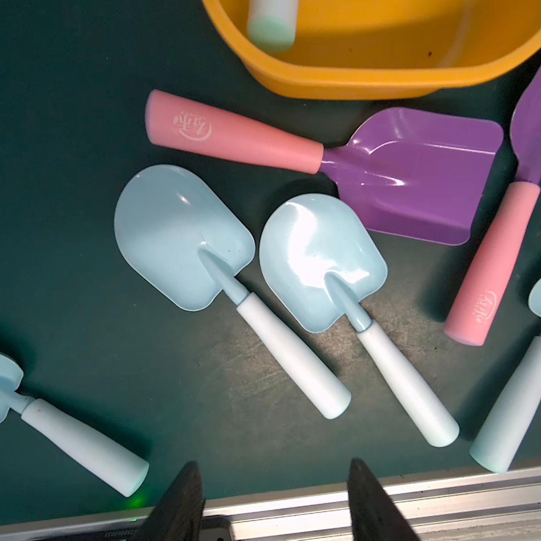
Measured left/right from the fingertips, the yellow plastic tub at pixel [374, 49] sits 2.3 inches to the right.
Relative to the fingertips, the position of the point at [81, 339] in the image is higher.
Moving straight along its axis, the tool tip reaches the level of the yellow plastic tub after 6.2 inches.
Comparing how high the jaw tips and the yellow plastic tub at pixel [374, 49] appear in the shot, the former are lower.
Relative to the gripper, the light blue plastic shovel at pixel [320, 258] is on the right.
